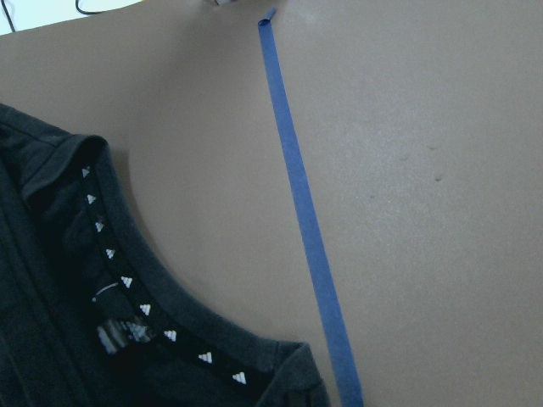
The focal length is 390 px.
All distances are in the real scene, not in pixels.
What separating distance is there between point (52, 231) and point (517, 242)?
0.810ft

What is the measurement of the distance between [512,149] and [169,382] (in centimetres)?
21.5

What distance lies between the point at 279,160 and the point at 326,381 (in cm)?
12.1

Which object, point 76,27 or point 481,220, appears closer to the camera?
point 481,220

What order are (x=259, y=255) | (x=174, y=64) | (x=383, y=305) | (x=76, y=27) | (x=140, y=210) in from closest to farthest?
(x=383, y=305) → (x=259, y=255) → (x=140, y=210) → (x=174, y=64) → (x=76, y=27)

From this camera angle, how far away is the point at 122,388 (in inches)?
6.81

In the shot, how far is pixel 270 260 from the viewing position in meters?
0.201

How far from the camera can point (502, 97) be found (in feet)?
0.778

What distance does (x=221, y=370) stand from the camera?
0.174 metres

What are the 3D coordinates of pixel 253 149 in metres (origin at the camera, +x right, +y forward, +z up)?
(-0.012, 0.238, 0.032)

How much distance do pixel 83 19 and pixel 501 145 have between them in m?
0.325

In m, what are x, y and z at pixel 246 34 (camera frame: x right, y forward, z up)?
(-0.019, 0.290, 0.124)

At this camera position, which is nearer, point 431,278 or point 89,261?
point 431,278

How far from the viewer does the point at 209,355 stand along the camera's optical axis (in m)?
0.178

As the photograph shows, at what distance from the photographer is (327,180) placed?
222mm

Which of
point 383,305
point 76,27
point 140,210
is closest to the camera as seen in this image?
point 383,305

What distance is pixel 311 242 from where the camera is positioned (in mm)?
204

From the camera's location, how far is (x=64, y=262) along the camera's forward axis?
0.211 m

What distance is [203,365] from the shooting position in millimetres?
177

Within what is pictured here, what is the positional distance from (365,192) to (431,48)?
12.3cm

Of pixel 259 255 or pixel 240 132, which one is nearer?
pixel 259 255

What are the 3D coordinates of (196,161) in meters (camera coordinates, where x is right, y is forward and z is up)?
(-0.046, 0.238, 0.025)

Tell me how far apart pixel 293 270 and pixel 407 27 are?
0.195 m
